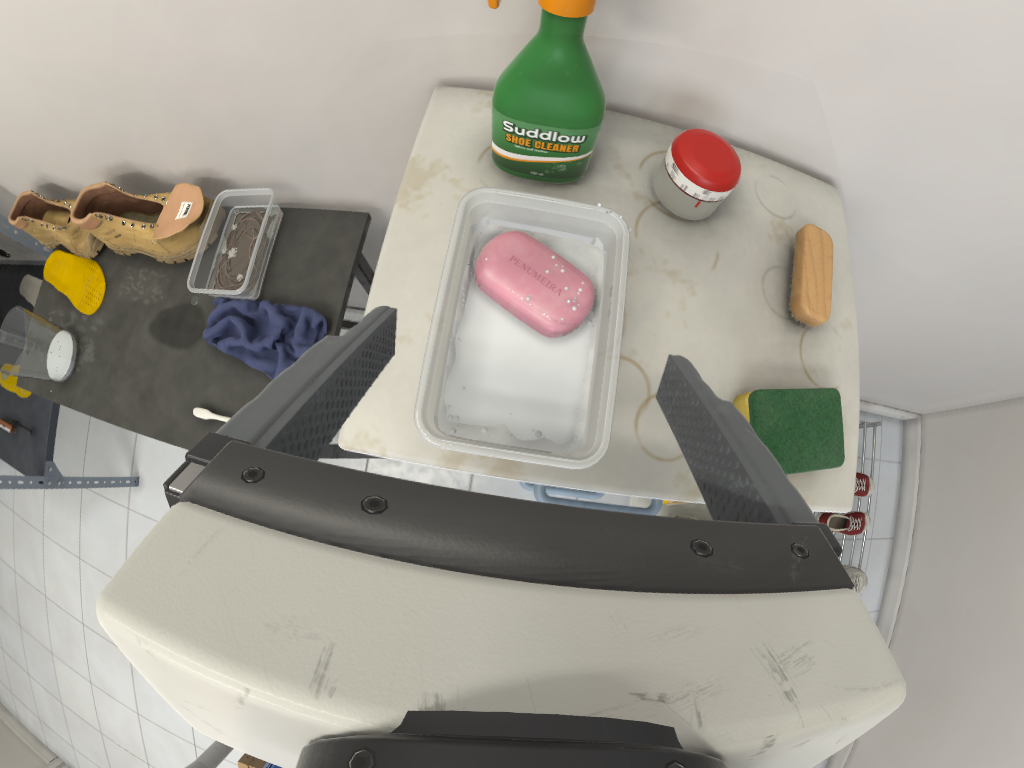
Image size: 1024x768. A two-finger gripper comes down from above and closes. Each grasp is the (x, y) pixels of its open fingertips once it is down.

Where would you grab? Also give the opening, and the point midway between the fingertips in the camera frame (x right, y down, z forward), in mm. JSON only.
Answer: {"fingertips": [[772, 292], [819, 337]], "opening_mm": 62, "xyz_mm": [247, -60, 330]}

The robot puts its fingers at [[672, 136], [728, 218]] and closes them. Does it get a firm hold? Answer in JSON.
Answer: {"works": true}

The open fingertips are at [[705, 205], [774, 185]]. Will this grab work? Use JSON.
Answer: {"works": false, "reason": "finger_hits_object"}

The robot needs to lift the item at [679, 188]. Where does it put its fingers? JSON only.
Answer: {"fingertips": [[655, 147], [735, 206]]}

